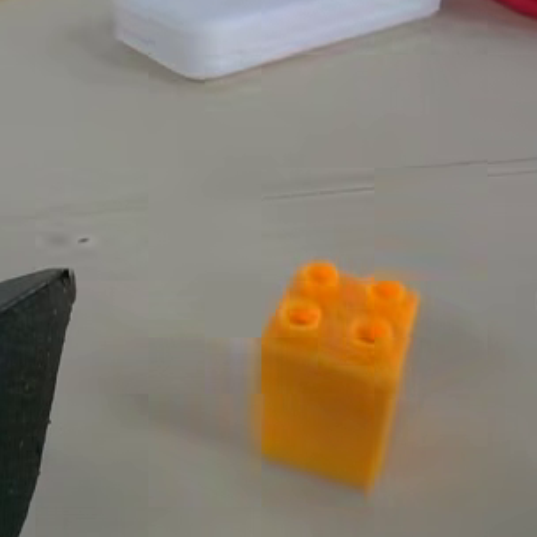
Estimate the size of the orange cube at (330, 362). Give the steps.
Physical size ≈ 4.8 cm
Endpoints: (306, 470), (350, 274)
Apparent size = √((350 − 306)² + (470 − 274)²) = 201 px
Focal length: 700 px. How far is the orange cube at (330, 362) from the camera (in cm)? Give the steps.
Depth = focal length × physical size / apparent size = 700 × 4.8 / 201 = 16.7 cm
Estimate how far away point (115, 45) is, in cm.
39.3
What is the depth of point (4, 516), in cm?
7.4
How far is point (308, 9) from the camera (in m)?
0.368
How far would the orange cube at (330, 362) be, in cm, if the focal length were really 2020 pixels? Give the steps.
Depth = focal length × physical size / apparent size = 2020 × 4.8 / 201 = 48.2 cm
